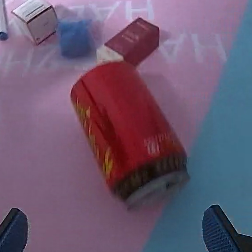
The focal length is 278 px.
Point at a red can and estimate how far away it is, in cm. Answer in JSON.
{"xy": [129, 136], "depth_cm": 18.8}
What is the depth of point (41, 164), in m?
0.258
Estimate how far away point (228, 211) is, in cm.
22.0
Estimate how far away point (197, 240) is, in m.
0.214
